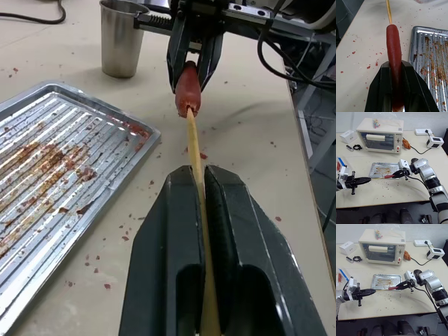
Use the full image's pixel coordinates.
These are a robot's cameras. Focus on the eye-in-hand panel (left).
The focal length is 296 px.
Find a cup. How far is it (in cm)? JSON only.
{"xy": [120, 38], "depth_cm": 36.2}
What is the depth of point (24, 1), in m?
0.563
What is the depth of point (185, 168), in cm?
9.6
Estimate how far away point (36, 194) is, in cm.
21.3
